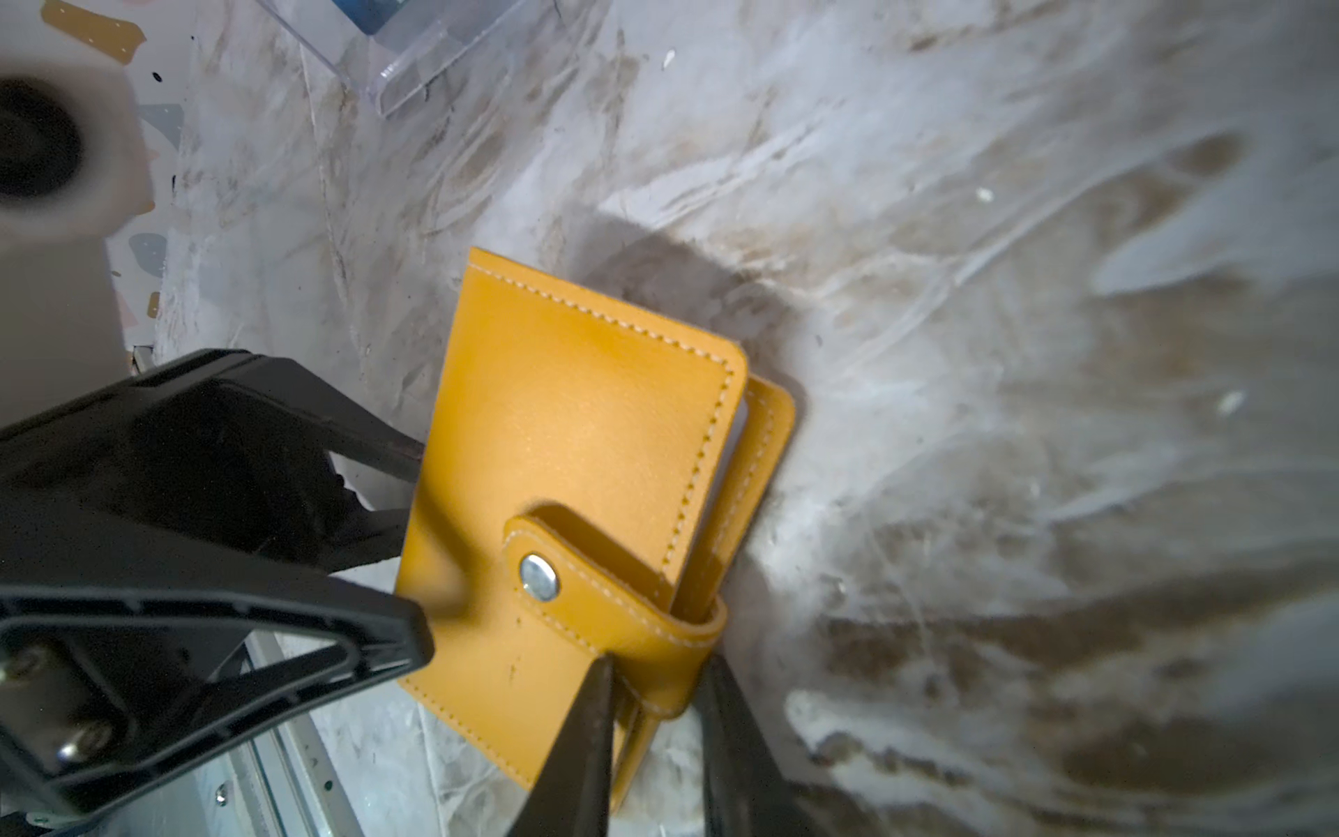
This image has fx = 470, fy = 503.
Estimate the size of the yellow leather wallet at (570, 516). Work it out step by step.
True size ≈ 10.0 cm
Edges: (488, 755), (642, 310)
Size in the image = sqrt((642 - 488)^2 + (755 - 310)^2) = 471 px
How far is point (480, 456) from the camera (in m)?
0.102
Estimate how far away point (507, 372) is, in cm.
9.7
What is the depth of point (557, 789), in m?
0.063
